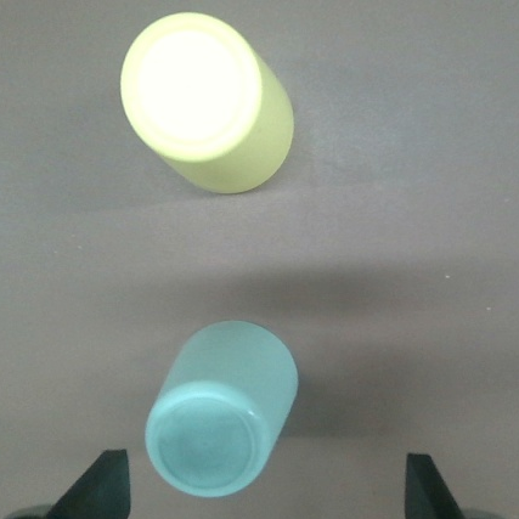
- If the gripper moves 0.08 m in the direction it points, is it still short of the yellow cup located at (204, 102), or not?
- no
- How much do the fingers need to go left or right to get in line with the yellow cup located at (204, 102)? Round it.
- left 3 cm
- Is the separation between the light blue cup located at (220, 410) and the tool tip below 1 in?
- no
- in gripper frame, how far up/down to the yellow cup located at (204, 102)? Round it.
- up 13 cm
